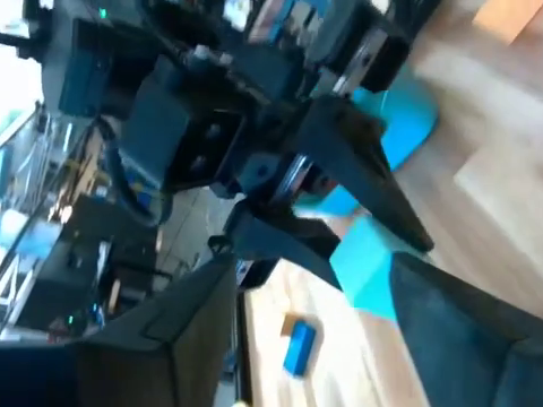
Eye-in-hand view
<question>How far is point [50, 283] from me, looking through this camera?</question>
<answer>Roughly 3876 millimeters from the viewpoint.</answer>
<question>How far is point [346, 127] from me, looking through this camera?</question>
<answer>Roughly 170 millimeters from the viewpoint.</answer>
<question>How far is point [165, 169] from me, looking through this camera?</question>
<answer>Roughly 162 millimeters from the viewpoint.</answer>
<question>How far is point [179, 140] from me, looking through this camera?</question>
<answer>Roughly 157 millimeters from the viewpoint.</answer>
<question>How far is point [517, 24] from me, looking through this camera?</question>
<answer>Roughly 306 millimeters from the viewpoint.</answer>
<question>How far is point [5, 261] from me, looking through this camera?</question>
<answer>Roughly 4404 millimeters from the viewpoint.</answer>
